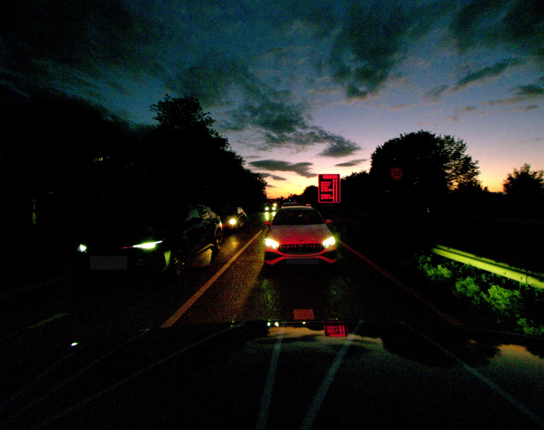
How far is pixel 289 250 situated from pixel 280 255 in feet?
0.81

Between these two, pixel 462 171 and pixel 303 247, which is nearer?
pixel 303 247

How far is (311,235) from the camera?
18.4 ft

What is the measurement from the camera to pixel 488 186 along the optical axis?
5852 cm

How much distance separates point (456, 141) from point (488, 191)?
4329 centimetres

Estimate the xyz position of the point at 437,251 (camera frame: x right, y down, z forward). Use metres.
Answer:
(3.25, 0.71, 4.33)

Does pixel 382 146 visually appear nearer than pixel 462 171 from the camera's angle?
No

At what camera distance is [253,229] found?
610 inches

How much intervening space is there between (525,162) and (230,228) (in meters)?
38.1

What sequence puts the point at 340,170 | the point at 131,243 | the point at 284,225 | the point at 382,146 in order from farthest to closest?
the point at 382,146
the point at 340,170
the point at 284,225
the point at 131,243

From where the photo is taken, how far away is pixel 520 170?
2683 cm

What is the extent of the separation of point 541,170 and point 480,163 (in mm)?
7885

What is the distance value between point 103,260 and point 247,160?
2348 inches

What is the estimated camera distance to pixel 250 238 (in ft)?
36.8

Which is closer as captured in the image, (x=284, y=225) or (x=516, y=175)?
(x=284, y=225)

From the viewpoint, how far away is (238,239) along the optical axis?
36.7 ft

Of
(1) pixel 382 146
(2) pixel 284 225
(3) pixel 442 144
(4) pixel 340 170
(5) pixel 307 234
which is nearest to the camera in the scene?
(5) pixel 307 234

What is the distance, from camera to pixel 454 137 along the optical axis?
2798 centimetres

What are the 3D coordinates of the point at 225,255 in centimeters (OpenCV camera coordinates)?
(-154, 133, 778)

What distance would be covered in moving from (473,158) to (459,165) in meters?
2.65

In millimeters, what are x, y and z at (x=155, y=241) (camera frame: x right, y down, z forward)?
(-2381, 532, 4865)

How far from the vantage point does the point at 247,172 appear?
62.7 metres

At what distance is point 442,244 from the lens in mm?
4730
